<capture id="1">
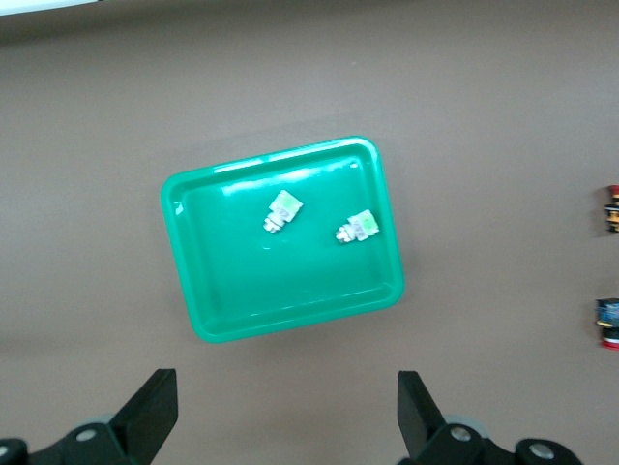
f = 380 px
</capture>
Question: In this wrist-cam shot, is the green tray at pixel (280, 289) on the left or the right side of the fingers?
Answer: left

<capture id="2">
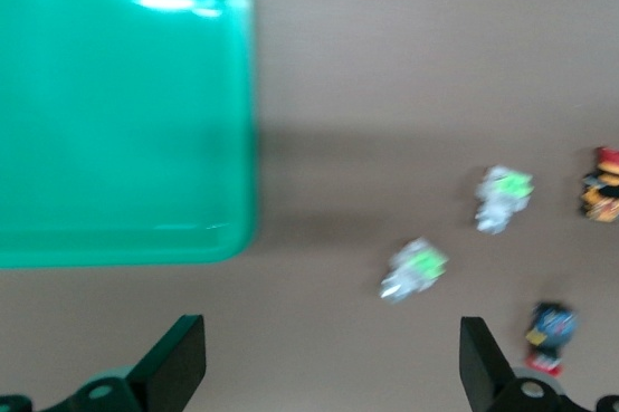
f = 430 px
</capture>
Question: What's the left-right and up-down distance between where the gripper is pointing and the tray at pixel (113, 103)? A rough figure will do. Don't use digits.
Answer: twenty-one centimetres to the left, ten centimetres up

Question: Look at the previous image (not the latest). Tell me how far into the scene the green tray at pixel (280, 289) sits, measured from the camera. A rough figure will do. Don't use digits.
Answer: sixty centimetres

